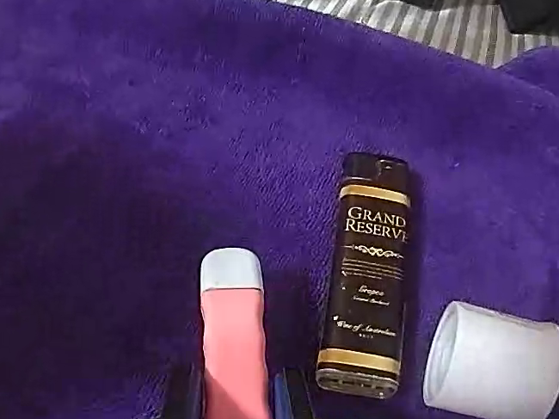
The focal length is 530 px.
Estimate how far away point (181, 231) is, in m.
0.170
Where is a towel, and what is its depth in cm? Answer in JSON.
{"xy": [185, 94], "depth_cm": 20.0}
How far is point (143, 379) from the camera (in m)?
0.145
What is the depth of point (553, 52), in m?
0.165
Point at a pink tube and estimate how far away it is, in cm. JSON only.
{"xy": [236, 395], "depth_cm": 11.5}
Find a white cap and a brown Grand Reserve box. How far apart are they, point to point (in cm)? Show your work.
White cap: pixel (494, 365), depth ≈ 11.5 cm
Brown Grand Reserve box: pixel (370, 279), depth ≈ 14.8 cm
Difference in the image plane ≈ 3.1 cm
Depth difference = 14.8 − 11.5 = 3.3 cm
Distance = √(difference in the image plane² + depth difference²) = √(3.1² + 3.3²) = 4.5 cm
